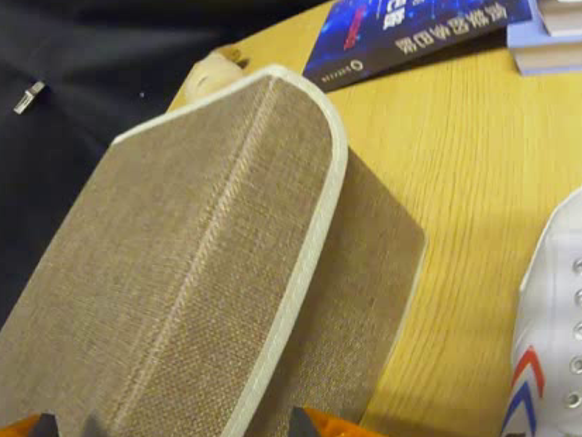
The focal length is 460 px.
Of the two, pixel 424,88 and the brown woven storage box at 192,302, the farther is pixel 424,88.
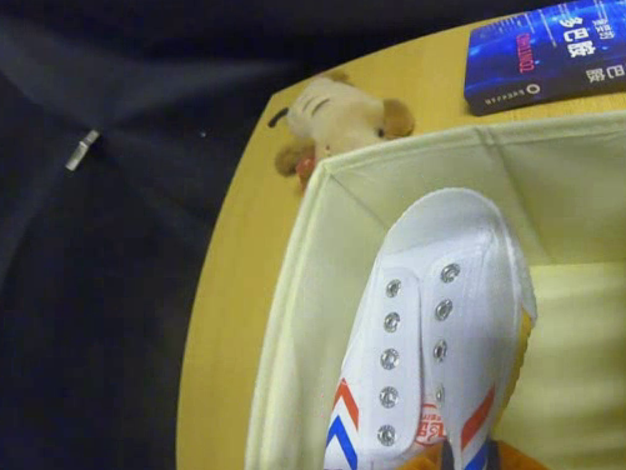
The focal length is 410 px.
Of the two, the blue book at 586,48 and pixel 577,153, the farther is the blue book at 586,48.
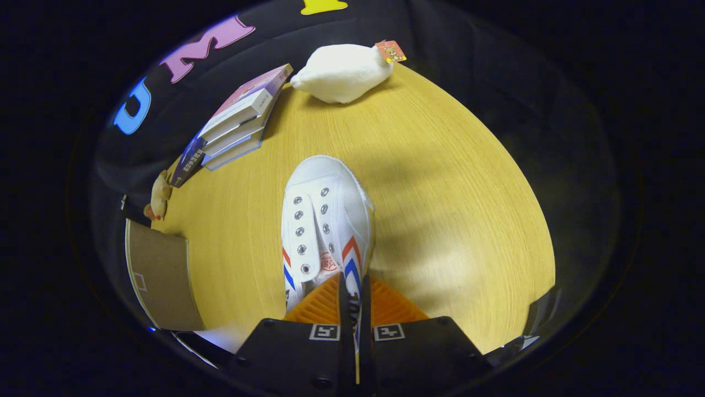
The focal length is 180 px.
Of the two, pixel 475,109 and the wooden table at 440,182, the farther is pixel 475,109.
